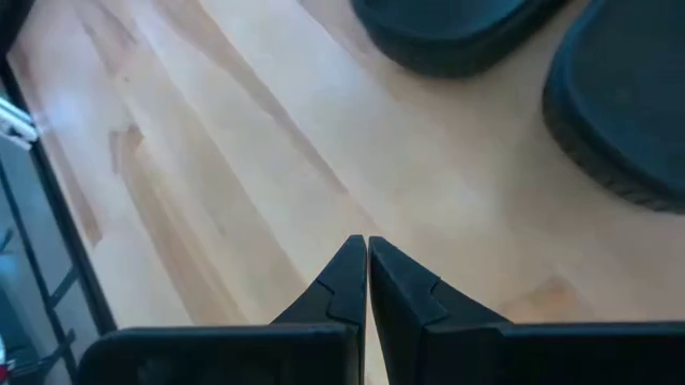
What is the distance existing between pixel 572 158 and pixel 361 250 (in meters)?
0.09

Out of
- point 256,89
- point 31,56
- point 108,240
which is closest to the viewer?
point 256,89

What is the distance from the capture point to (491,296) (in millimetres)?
136

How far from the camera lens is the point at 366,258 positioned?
8.9 cm

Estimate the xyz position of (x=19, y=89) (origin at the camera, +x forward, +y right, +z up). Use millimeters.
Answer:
(325, -304, 98)

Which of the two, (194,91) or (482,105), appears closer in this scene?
(482,105)

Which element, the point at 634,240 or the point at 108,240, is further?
the point at 108,240

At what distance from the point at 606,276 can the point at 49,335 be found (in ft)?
7.76

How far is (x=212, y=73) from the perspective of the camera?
0.21 metres

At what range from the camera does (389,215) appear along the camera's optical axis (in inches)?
6.16

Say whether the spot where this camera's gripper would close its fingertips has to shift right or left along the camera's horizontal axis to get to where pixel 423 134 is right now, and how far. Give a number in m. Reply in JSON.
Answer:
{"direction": "right", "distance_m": 0.025}

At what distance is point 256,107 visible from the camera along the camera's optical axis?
0.642 ft

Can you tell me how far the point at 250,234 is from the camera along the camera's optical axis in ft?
0.62

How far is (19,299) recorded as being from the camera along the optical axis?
1910 millimetres

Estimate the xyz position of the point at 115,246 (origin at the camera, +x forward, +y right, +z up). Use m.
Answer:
(0.243, -0.160, -0.037)

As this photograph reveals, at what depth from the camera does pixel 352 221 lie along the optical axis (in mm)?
164

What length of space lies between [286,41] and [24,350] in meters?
2.43

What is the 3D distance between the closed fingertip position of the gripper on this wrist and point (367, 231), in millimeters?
51

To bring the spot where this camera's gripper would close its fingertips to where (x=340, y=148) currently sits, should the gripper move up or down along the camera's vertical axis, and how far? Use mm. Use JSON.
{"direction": "up", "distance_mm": 41}

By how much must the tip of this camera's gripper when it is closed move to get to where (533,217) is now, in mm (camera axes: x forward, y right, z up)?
(22, 62, 9)

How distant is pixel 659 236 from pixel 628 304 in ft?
0.08

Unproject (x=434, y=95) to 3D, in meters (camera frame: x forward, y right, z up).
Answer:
(0.152, 0.040, 0.043)

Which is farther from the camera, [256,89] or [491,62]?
[256,89]

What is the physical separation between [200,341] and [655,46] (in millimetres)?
150

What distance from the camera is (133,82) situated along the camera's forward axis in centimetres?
24.9

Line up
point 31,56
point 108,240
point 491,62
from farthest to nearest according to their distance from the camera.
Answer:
point 31,56 > point 108,240 > point 491,62

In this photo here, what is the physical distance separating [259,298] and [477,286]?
11.0cm
